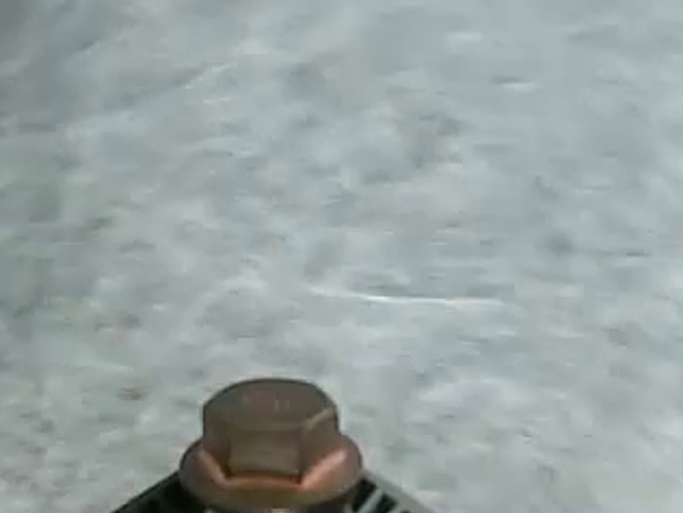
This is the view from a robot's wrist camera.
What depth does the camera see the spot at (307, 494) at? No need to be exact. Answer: 115 mm
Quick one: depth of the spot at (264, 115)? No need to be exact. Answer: 224 mm
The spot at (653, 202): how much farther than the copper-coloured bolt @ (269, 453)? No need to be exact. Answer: 130 mm
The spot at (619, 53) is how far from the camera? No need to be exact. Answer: 244 mm
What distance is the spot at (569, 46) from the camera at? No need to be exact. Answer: 241 mm
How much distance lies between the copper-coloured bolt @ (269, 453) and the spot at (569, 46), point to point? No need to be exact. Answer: 158 mm
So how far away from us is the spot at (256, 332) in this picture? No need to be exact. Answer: 224 mm
